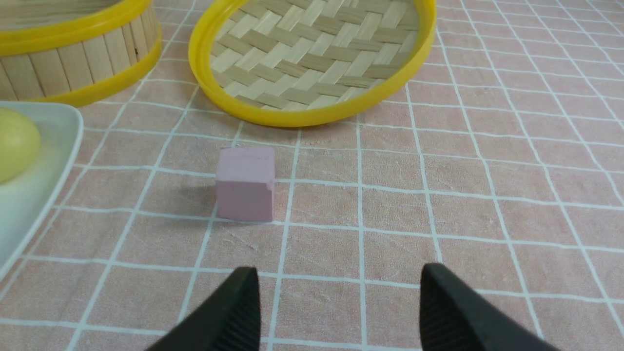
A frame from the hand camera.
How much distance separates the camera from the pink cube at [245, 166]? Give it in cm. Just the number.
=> 27.2
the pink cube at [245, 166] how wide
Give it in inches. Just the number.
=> 1.4
